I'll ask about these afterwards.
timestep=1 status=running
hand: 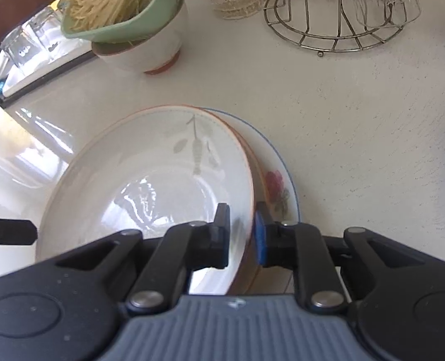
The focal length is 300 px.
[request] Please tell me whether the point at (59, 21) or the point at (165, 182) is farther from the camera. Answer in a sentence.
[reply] Out of the point at (59, 21) and the point at (165, 182), the one further from the camera is the point at (59, 21).
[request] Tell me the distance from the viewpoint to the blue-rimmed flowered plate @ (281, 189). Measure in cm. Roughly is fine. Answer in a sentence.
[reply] Along the camera's viewing axis, the blue-rimmed flowered plate @ (281, 189) is 19 cm out.
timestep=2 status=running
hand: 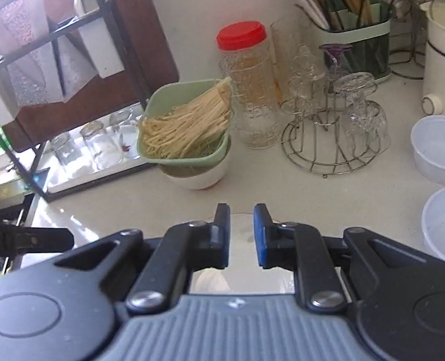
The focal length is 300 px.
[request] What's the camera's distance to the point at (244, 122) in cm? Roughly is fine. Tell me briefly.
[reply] The point at (244, 122) is at a depth of 49 cm.
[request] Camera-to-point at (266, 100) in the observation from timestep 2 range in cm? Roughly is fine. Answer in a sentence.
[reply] The distance between the camera and the point at (266, 100) in the observation from timestep 2 comes out to 47 cm.
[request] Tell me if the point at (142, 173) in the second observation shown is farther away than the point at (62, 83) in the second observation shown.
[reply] Yep.
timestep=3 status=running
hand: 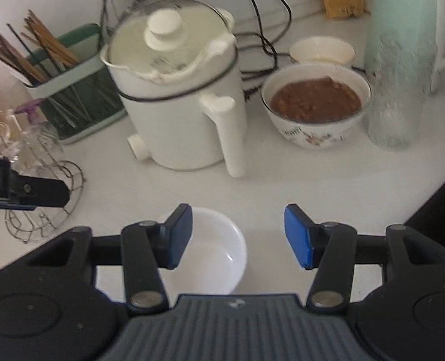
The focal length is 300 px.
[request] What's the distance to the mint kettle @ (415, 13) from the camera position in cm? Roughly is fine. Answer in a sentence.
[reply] The distance between the lens and the mint kettle @ (415, 13) is 34 cm.
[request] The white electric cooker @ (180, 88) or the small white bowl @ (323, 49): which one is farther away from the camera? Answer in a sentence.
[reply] Depth comparison of the white electric cooker @ (180, 88) and the small white bowl @ (323, 49): the farther is the small white bowl.
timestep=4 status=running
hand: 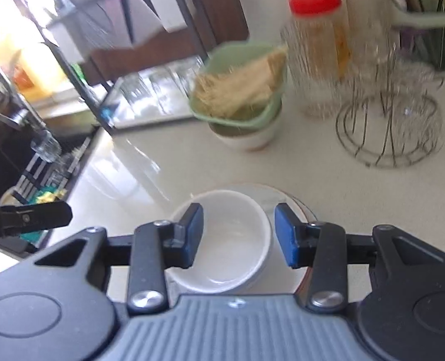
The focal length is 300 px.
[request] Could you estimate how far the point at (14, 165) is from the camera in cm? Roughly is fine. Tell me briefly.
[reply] The point at (14, 165) sits 102 cm from the camera.
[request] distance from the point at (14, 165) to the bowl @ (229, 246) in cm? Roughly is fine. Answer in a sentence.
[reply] The direct distance between the point at (14, 165) and the bowl @ (229, 246) works out to 107 cm.
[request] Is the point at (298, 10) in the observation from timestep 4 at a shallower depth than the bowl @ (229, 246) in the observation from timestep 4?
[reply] Nope.
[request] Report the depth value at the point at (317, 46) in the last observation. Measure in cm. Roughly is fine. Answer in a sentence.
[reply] The range from the camera to the point at (317, 46) in the last observation is 43 cm.
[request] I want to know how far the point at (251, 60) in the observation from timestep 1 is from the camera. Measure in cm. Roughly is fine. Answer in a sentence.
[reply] From where the picture was taken, the point at (251, 60) in the observation from timestep 1 is about 30 cm away.
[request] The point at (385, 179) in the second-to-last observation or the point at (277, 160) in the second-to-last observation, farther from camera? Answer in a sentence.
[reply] Of the point at (385, 179) in the second-to-last observation and the point at (277, 160) in the second-to-last observation, the one farther from the camera is the point at (277, 160) in the second-to-last observation.
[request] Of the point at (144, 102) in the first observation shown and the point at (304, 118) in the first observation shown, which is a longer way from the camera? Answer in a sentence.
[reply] For the point at (144, 102) in the first observation shown versus the point at (304, 118) in the first observation shown, the deeper object is the point at (144, 102) in the first observation shown.
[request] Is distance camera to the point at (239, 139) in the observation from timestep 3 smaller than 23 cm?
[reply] Nope.
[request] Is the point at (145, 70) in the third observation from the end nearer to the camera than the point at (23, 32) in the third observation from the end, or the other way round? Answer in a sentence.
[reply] Between the point at (145, 70) in the third observation from the end and the point at (23, 32) in the third observation from the end, the nearer to the camera turns out to be the point at (23, 32) in the third observation from the end.
